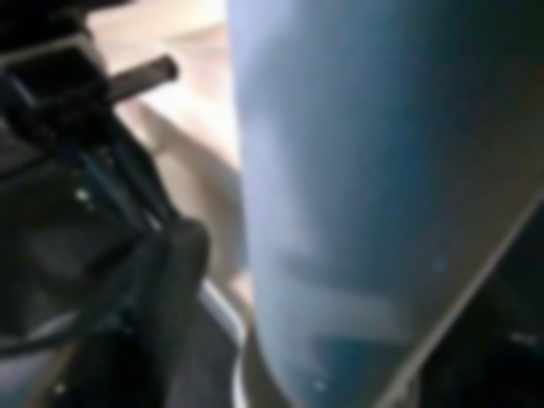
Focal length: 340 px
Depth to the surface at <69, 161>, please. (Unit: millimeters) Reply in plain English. I'd estimate 154 millimetres.
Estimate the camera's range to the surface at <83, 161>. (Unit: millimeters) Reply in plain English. 155 millimetres, roughly.
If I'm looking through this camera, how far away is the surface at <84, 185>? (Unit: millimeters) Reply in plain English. I'd estimate 156 millimetres.
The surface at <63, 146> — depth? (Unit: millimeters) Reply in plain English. 155 millimetres, roughly.
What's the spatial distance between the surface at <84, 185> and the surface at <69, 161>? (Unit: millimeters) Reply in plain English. It comes to 13 millimetres.
